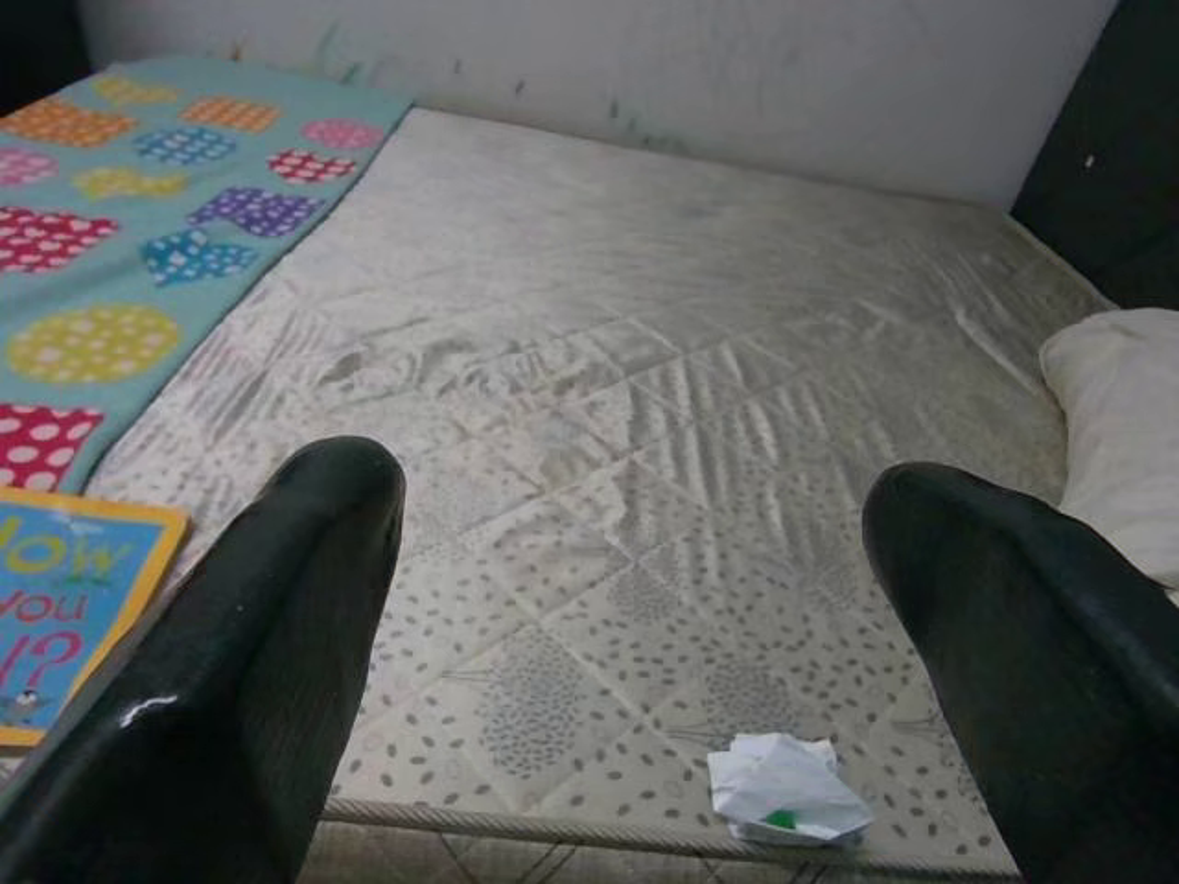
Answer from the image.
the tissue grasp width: 3.2 inches
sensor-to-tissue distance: 17.1 inches
